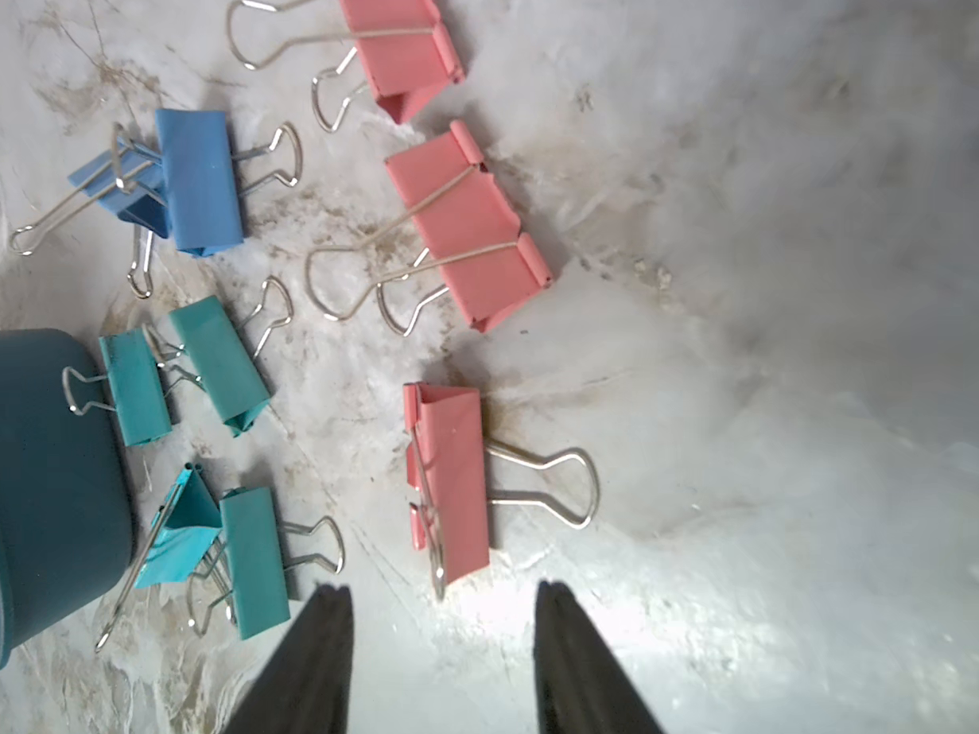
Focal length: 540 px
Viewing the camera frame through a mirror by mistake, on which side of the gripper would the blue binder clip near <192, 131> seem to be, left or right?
Right

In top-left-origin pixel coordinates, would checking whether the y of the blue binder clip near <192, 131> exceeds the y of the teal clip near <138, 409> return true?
No

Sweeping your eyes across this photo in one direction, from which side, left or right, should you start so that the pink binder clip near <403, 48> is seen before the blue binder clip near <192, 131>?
Right

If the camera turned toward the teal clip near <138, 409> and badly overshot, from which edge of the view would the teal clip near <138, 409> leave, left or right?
Right

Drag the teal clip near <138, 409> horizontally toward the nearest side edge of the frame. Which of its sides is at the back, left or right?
Right

